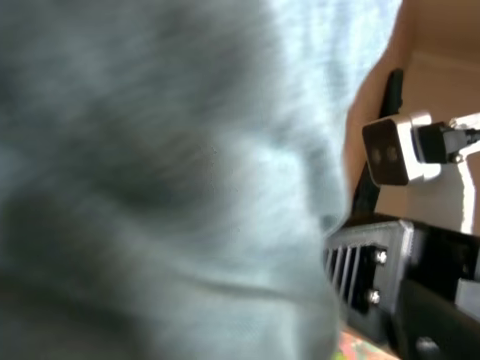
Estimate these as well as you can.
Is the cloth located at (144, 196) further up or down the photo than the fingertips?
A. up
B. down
A. up
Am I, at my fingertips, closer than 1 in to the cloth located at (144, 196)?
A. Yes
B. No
B. No
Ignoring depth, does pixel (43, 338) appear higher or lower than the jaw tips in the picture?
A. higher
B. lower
B. lower
